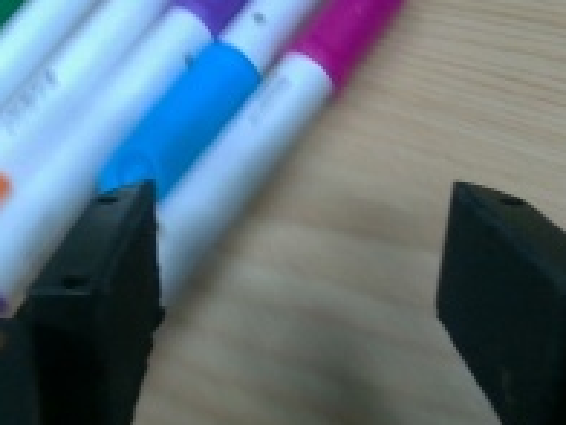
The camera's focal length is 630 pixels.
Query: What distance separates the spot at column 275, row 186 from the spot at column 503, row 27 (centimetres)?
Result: about 7.9 cm
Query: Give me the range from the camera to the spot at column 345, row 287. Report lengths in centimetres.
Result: about 13.9 cm
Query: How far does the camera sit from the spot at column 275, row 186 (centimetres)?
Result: about 15.0 cm
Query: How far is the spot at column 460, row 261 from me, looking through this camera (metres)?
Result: about 0.095 m
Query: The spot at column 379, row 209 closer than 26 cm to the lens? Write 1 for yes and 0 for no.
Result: 1
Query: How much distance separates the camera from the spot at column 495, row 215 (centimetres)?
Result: about 8.8 cm
